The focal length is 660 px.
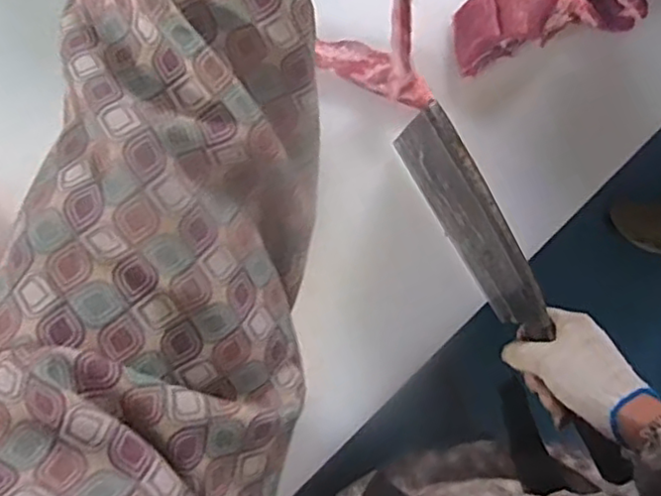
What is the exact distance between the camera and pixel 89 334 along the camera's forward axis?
0.871ft

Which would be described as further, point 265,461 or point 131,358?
point 265,461

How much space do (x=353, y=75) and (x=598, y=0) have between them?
0.290m

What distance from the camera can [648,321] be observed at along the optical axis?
1532mm

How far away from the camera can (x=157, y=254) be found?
0.267 meters

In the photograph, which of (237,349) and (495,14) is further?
(495,14)

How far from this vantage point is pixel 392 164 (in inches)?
29.19

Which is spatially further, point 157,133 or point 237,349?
point 237,349

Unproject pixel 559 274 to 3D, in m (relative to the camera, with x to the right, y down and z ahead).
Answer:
(0.549, 0.061, 1.568)

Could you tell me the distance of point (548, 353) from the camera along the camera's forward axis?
1.915 feet

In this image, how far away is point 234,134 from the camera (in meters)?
0.272

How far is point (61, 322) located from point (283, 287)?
0.099 m

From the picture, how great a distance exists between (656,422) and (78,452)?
1.471ft

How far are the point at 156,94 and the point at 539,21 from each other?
52.7 centimetres

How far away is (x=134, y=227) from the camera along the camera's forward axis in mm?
262

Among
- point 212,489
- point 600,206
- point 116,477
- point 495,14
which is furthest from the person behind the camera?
point 600,206

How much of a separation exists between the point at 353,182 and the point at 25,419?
53.6 cm

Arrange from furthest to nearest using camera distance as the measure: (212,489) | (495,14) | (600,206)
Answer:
1. (600,206)
2. (495,14)
3. (212,489)

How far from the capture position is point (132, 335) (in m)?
0.272

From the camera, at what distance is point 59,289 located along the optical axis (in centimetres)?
26.4

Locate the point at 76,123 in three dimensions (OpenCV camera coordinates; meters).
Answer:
(-0.107, -0.053, 0.285)

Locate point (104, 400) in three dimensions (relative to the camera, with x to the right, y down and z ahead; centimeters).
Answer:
(-8.6, 5.7, 26.7)
